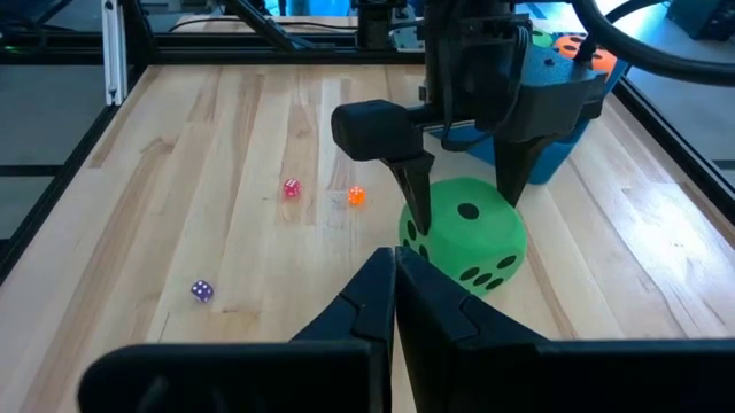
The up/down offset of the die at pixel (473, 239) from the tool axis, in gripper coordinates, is 6.3 centimeters down.
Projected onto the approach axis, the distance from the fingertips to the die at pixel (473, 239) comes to 14.9 centimeters.
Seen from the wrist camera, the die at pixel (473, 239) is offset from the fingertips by 6.7 centimeters right.
